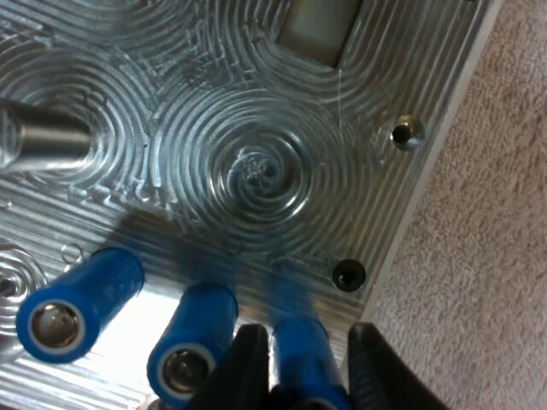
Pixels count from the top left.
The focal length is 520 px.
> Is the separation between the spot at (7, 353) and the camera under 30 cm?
Yep
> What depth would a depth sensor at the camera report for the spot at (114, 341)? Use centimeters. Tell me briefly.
About 16 cm.
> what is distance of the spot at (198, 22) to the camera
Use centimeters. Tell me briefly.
About 15 cm from the camera.
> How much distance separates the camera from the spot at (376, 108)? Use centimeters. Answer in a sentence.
The camera is 16 cm from the spot at (376, 108).
